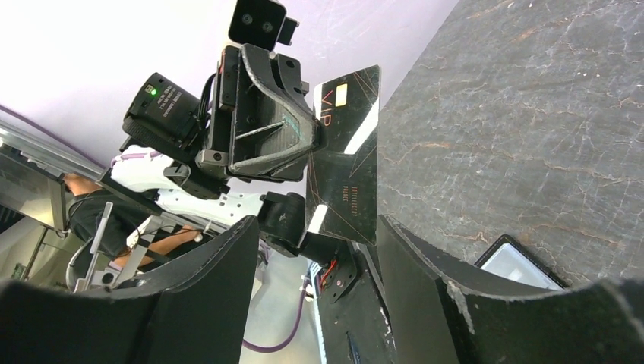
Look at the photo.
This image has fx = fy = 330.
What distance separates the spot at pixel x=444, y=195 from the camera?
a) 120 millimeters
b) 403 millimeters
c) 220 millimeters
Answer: b
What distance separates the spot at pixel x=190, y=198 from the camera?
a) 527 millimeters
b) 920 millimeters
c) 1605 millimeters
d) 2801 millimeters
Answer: a
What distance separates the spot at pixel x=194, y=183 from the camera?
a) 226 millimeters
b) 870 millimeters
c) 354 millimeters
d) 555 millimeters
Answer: c
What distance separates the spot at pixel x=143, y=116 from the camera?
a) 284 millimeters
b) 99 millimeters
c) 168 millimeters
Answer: a
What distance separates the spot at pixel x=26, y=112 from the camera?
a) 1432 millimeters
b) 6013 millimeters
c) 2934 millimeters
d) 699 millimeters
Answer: d
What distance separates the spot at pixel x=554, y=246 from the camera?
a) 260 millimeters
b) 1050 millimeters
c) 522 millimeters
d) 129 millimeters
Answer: a
